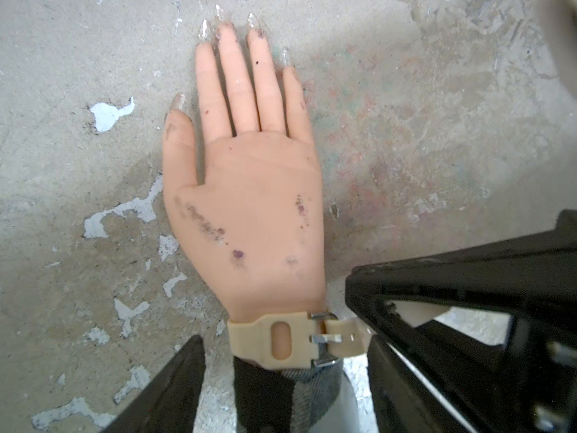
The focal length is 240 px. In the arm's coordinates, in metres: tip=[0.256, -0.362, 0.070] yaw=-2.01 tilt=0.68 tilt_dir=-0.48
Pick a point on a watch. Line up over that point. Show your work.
Watch: pixel (282, 339)
Going straight down, the gripper lands at: (288, 344)
Error right in the image ≈ -0.003 m
Error up in the image ≈ 0.001 m
Image right, in the arm's axes = (cos(yaw), sin(yaw)) = (cos(-2.01), sin(-2.01)) = (-0.425, -0.905)
Image up, in the arm's axes = (-sin(yaw), cos(yaw)) = (0.905, -0.425)
Move = error right × image right + error up × image up = -0.003 × (-0.425, -0.905) + 0.001 × (0.905, -0.425) = (0.002, 0.002) m
New position = tip + move = (0.256, -0.362) + (0.002, 0.002) = (0.258, -0.360) m
Distance to move = √(0.002² + 0.002²) = 0.003 m
Lined up before moving (within 0.02 m)? 0.003 < 0.02, so yes
